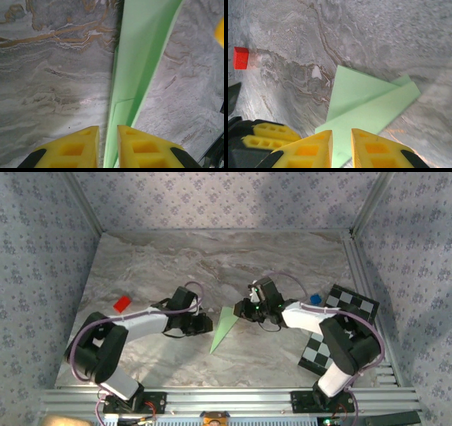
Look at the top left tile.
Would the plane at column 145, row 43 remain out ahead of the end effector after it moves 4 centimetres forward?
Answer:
yes
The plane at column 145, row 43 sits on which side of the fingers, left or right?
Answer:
From what I can see, right.
